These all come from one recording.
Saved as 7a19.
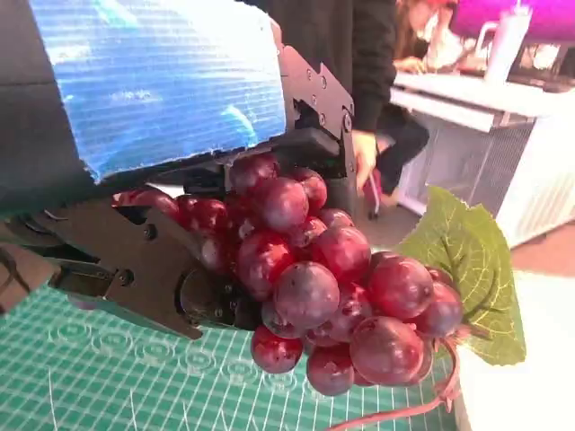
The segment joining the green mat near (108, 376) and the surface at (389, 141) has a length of 228 centimetres.
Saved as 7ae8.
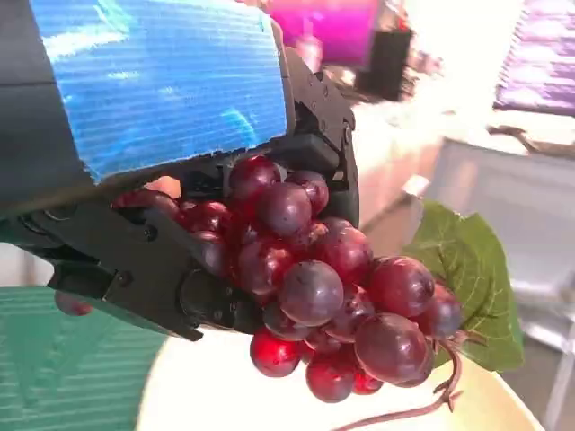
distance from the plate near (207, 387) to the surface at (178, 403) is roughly 3 centimetres
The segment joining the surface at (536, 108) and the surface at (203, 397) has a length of 132 centimetres.
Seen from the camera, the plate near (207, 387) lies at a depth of 25 centimetres.
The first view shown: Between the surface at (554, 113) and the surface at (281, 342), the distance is 194 centimetres.
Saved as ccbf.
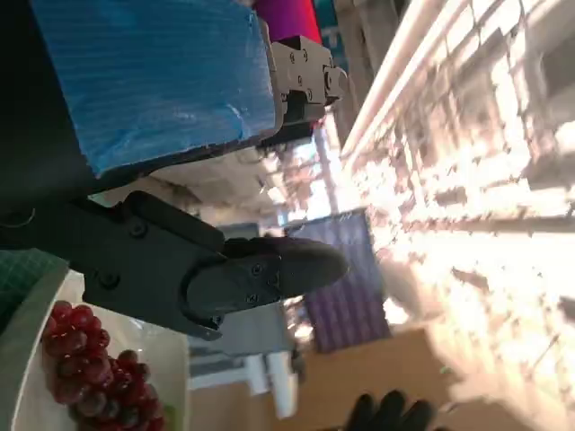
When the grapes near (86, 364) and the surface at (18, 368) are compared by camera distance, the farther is the grapes near (86, 364).
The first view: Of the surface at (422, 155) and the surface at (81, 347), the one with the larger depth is the surface at (422, 155).
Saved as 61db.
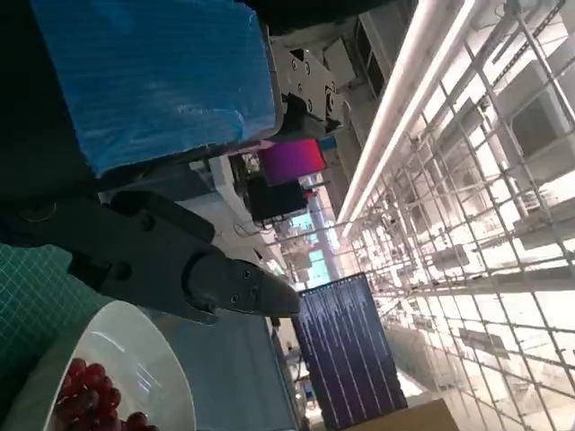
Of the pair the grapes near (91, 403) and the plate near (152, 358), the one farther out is the plate.
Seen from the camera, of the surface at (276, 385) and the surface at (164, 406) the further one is the surface at (276, 385).
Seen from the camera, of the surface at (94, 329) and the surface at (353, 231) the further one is the surface at (353, 231).
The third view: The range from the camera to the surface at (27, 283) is 29 centimetres.
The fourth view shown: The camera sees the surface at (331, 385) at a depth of 152 centimetres.
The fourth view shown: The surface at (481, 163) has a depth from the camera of 351 centimetres.
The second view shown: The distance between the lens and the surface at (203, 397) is 24 centimetres.
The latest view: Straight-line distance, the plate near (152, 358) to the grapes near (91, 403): 11 centimetres.
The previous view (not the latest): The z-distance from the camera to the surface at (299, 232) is 158 centimetres.
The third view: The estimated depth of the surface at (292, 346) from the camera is 121 centimetres.
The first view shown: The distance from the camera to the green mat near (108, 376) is 23 centimetres.
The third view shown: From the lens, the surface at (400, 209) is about 532 centimetres away.
